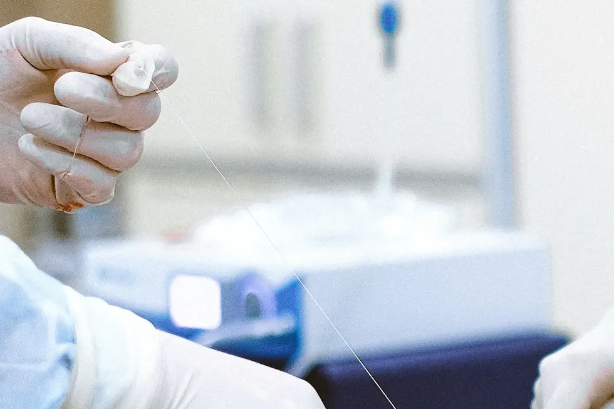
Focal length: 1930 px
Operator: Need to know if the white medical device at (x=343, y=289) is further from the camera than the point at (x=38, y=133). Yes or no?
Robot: yes
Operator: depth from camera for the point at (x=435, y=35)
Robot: 2.08 m
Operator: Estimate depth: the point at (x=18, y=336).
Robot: 0.87 m
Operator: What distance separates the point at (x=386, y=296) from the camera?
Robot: 1.64 m
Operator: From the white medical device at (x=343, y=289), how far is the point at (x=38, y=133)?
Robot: 0.70 m
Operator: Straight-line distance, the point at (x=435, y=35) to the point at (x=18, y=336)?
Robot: 1.22 m
